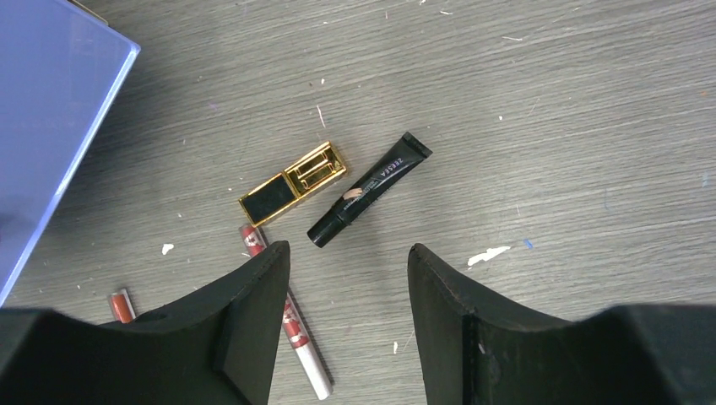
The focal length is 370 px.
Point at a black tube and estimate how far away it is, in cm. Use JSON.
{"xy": [409, 152], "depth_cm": 23.8}
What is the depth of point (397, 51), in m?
0.251
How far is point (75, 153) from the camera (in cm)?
18.9
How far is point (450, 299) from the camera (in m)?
0.087
